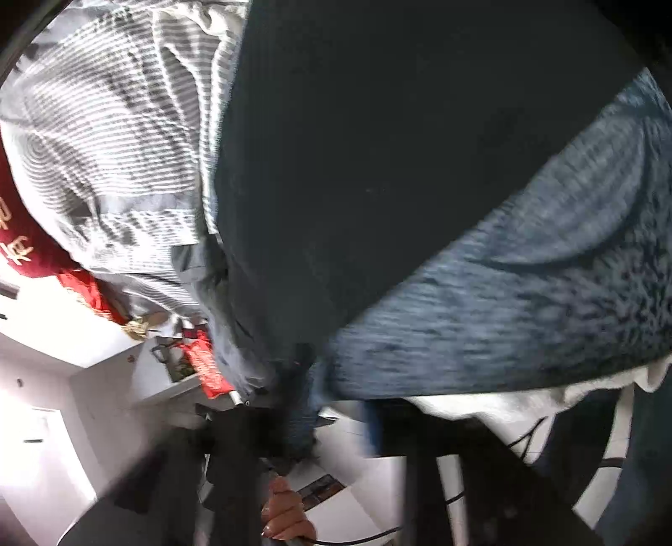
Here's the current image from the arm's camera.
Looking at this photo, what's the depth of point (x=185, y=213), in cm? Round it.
50 centimetres.
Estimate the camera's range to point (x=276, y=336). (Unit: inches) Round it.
10 inches.
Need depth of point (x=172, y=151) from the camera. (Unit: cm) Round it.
36 centimetres.
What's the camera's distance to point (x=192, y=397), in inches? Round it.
133 inches.
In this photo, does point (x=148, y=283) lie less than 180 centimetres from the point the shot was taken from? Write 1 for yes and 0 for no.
1
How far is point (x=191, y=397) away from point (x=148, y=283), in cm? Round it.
337 centimetres.
